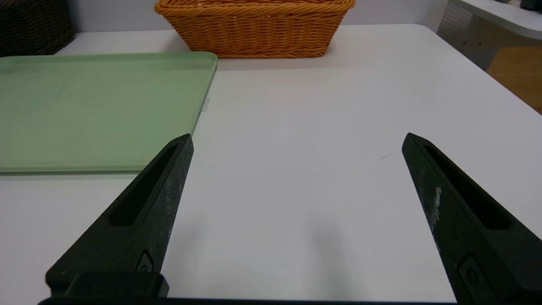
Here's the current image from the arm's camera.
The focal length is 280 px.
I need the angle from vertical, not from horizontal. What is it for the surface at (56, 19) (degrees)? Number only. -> 15
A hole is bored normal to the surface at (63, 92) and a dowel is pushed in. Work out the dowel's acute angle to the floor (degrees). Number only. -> 90
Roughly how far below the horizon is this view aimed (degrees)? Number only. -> 42
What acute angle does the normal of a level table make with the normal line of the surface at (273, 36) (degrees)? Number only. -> 68
